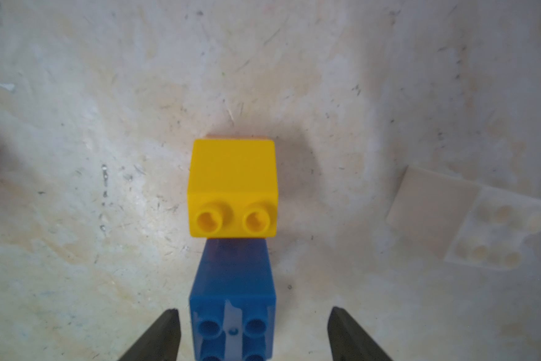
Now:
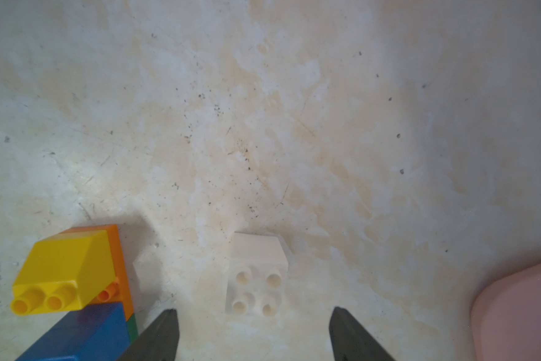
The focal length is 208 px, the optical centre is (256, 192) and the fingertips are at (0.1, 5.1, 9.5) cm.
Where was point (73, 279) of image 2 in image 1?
[274, 194]
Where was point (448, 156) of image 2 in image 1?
out of view
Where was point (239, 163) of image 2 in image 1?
[449, 66]
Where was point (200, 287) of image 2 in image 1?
[347, 231]
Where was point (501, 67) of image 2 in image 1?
out of view
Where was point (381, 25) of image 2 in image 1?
out of view
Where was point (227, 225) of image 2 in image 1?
[403, 155]
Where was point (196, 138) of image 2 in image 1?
[404, 18]
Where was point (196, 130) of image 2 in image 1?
[407, 3]
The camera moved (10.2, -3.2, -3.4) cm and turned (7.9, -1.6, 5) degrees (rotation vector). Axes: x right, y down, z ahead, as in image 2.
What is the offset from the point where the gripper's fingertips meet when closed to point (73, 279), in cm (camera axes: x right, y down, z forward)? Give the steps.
Same point in image 1: (274, 194)
Lens distortion: small
With the camera's turn undone = (274, 194) rotated by (-7.9, 1.6, -5) degrees = (281, 221)
Parallax in x = 281 − 73 = 208 px
Pixels from centre = 281 − 256 = 25 px
Depth = (focal length × move right − pixels from centre × move ahead) / parallax = (208 × 10.2 − 25 × (-3.4)) / 208 = (2121.6 − (-85)) / 208 = 2206.6 / 208 = 10.6 cm
Right of the camera ≈ -9.3 cm
Down from the camera ≈ 4.1 cm
From the fingertips = (right, down, depth) − fingertips = (-9.3, 4.1, 10.6) − (0.1, 5.1, 9.5) = (-9.4, -1.0, 1.1) cm
Would closing now pinch that exact spot? no
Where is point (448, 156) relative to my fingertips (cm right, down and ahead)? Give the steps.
Same point in image 1: out of view, so can't triangulate
Depth by eye ≈ 14.6 cm
Right of the camera = (x − centre x) × depth / focal length = (448 − 256) × 14.6 / 208 = 13.5 cm
Down from the camera = (y − centre y) × depth / focal length = (156 − 192) × 14.6 / 208 = -2.5 cm
From the fingertips = (right, down, depth) − fingertips = (13.5, -2.5, 14.6) − (0.1, 5.1, 9.5) = (13.4, -7.6, 5.1) cm
Would closing now pinch that exact spot? no
